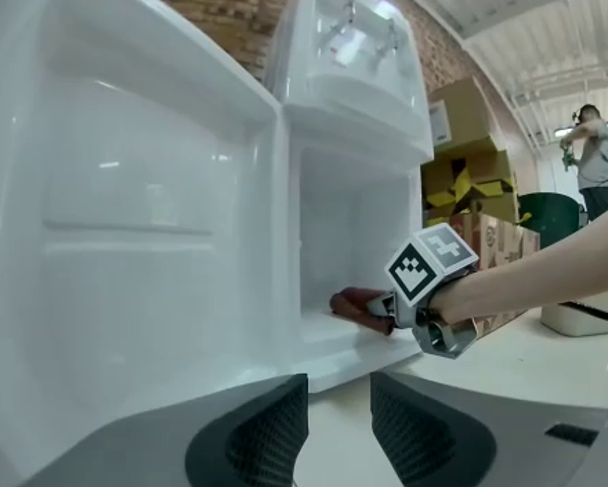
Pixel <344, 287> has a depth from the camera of 495 millimeters.
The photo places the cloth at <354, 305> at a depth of 370 millimeters.
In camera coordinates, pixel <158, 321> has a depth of 151 millimeters.
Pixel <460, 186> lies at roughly 550 millimeters from the camera.
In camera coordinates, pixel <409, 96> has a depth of 348 millimeters.
